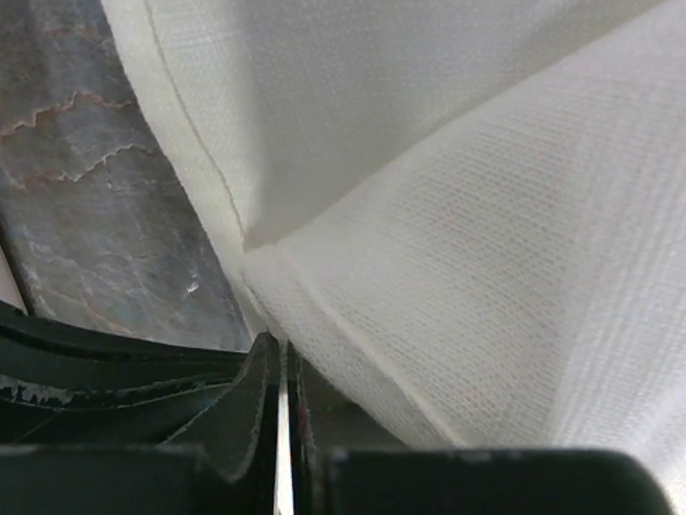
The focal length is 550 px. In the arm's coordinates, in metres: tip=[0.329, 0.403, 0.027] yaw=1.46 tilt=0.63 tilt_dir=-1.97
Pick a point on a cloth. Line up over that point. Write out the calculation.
Cloth: at (453, 146)
Spot straight below the gripper: (312, 315)
Offset right in the image ~ 0.035 m
Offset up in the image ~ 0.067 m
Image right, in the arm's axes = (cos(yaw), sin(yaw)) = (cos(1.46), sin(1.46)) = (0.111, 0.994)
Image up, in the arm's axes = (-sin(yaw), cos(yaw)) = (-0.994, 0.111)
Move = offset right * image right + offset up * image up = 0.035 * (0.111, 0.994) + 0.067 * (-0.994, 0.111) = (-0.063, 0.042) m
Goal = tip + move = (0.329, 0.403) + (-0.063, 0.042) = (0.266, 0.445) m
Distance to move = sqrt((-0.063)**2 + 0.042**2) = 0.076 m
Lined up before the move (within 0.02 m)? 0.076 >= 0.02, so no
